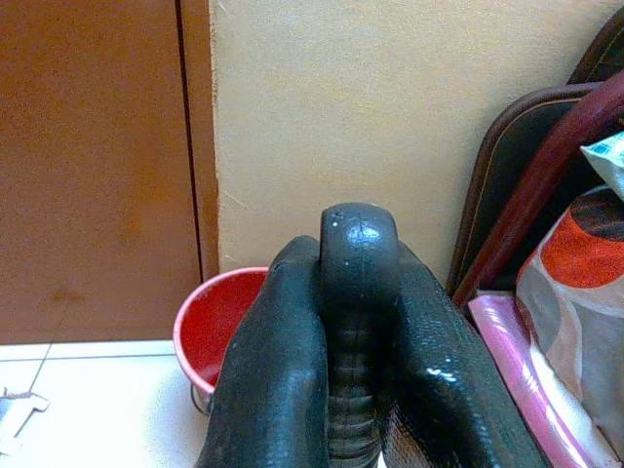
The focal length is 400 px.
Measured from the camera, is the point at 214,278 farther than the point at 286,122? Yes.
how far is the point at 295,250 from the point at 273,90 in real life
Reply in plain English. As the crow flies, the point at 273,90 to the point at 295,250 is 53.3 cm.
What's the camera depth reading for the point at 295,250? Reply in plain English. The point at 295,250 sits 7.9 cm from the camera.
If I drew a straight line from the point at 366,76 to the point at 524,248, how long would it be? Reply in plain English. The distance separating the point at 366,76 and the point at 524,248 is roughly 35.8 cm.
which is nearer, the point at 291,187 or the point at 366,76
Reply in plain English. For the point at 291,187 versus the point at 366,76, closer to the camera is the point at 366,76.
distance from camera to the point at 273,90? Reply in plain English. From the viewpoint of this photo, the point at 273,90 is 56.9 cm away.
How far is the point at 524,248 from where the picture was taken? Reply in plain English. From where the picture was taken, the point at 524,248 is about 61.5 cm away.
